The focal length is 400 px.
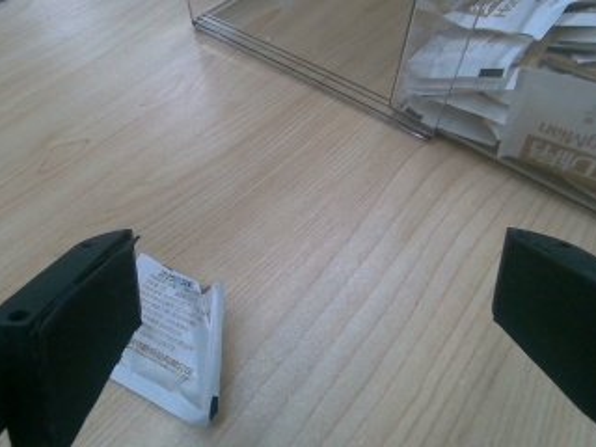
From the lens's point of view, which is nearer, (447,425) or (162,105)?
(447,425)

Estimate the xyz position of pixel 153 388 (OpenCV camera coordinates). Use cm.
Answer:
(-5.3, 6.0, 14.4)

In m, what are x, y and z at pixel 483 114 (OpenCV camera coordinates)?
(0.086, -0.051, 0.194)

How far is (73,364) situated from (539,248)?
9.2 cm

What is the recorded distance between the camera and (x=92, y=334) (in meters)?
0.07

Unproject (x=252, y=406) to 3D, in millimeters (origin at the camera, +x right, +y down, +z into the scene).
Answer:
(-17, 67, 145)

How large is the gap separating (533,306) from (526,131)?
4.92 inches

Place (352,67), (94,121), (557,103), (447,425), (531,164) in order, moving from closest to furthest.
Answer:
(447,425)
(557,103)
(531,164)
(94,121)
(352,67)

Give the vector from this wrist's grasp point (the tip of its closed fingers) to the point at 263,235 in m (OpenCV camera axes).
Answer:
(-0.019, -0.001, 0.073)

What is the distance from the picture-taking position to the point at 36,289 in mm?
64

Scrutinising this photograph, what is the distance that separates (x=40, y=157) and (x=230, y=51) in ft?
0.44

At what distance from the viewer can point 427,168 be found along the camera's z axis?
211 mm

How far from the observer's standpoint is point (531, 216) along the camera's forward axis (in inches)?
7.70

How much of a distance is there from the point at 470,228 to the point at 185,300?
0.431ft

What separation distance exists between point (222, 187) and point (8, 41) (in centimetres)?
21.2

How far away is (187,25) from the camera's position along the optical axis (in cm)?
28.2

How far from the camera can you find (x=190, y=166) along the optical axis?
20.8 centimetres

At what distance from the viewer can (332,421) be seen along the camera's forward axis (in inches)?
5.65

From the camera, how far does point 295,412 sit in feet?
0.47

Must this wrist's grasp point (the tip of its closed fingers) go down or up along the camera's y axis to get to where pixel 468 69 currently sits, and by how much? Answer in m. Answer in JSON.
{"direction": "up", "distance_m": 0.075}

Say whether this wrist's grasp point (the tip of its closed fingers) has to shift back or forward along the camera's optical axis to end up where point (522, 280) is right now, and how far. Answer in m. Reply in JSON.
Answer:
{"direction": "back", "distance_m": 0.022}

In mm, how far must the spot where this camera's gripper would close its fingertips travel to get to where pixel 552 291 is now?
57

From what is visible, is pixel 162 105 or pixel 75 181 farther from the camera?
pixel 162 105

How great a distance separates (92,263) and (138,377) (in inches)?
3.58

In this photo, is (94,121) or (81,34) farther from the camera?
(81,34)

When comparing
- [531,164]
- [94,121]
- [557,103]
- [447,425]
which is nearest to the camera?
[447,425]

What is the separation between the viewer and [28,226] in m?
0.18
